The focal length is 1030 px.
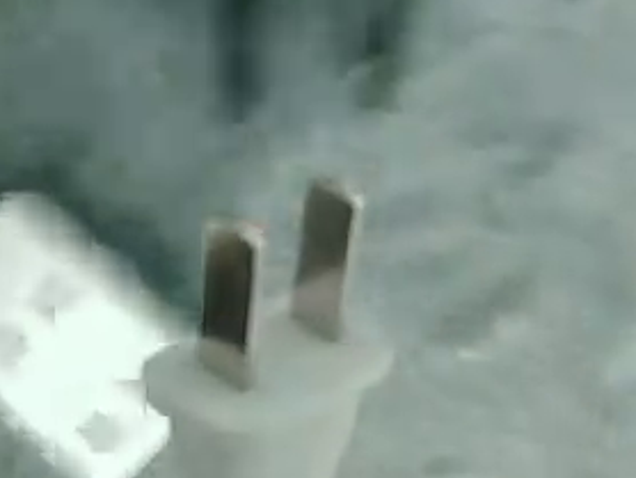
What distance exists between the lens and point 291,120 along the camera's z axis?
0.20 m

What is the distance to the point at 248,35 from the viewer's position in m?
0.20

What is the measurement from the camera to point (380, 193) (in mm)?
203

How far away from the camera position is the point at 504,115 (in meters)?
0.20

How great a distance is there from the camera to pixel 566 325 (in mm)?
207

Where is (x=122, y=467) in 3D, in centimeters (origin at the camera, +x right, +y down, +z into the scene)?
(-3.5, 4.1, 18.3)

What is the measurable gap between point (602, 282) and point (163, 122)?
0.303 ft

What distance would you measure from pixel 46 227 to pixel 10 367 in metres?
0.03

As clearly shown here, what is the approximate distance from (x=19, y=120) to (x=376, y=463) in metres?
0.10

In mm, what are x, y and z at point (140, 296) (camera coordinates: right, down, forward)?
(-33, 11, 194)

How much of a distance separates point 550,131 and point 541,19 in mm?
22

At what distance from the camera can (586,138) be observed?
207 millimetres

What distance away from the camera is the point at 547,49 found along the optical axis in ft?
0.68

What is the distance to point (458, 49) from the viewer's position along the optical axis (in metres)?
0.20

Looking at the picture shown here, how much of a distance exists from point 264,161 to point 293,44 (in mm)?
23

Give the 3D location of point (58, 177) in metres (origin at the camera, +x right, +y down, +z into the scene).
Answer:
(-0.049, -0.011, 0.198)

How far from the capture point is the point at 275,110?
0.661 feet
